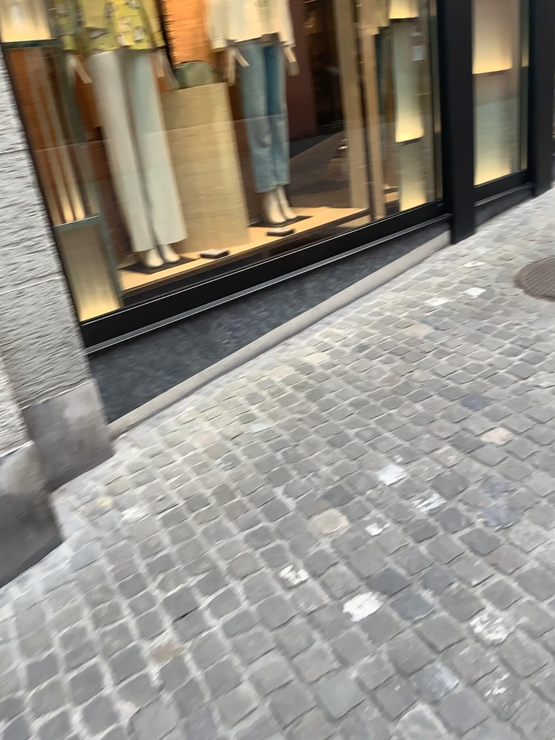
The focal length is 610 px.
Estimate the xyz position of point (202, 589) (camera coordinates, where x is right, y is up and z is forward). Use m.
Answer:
(-0.22, -0.69, 1.85)

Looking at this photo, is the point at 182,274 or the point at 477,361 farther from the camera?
the point at 182,274

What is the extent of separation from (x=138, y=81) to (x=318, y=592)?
2546 millimetres

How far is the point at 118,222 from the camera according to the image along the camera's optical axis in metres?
3.14

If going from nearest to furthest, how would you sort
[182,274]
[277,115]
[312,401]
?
[312,401], [182,274], [277,115]

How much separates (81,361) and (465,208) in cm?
278

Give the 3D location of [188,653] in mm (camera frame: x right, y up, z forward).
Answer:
(-239, -790, 1664)

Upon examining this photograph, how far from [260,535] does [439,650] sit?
2.26ft

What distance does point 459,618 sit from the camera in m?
1.60

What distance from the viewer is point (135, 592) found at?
189 centimetres

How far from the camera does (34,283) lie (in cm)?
224

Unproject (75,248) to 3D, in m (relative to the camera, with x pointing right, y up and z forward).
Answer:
(-0.77, 0.44, 2.36)

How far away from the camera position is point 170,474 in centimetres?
241

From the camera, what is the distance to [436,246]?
4039 millimetres

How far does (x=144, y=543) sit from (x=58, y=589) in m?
0.30

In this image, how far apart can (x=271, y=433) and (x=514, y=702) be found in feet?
4.46

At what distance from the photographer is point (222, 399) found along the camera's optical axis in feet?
9.35

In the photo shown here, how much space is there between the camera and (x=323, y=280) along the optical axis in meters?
3.40

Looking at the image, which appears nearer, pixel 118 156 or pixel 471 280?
pixel 118 156

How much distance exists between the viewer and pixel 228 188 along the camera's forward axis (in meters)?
3.45

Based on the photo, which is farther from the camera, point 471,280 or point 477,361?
point 471,280

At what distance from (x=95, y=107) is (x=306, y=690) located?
2.66 m

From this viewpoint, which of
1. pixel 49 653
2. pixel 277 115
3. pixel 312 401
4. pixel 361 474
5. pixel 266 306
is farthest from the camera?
pixel 277 115
